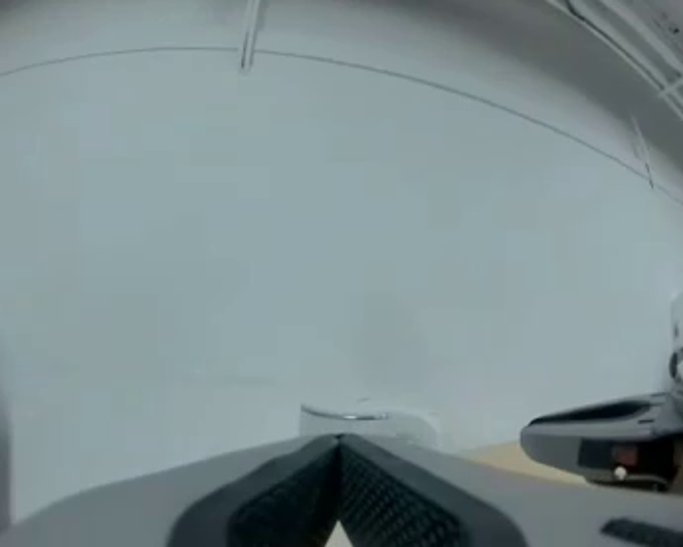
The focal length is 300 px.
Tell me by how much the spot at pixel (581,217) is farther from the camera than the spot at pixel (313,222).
29.7cm, approximately.
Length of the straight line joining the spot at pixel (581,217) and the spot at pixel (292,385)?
The distance is about 136.0cm.
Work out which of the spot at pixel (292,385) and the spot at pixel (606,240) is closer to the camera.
It's the spot at pixel (292,385).
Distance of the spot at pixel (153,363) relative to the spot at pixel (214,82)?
It comes to 89.0cm.
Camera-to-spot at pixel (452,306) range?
86.2cm.
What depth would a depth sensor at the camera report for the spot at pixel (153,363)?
Looks like 64.2cm.
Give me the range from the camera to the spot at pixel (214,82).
Approximately 86.8cm.
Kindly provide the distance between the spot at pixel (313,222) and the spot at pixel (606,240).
The distance is about 135.2cm.
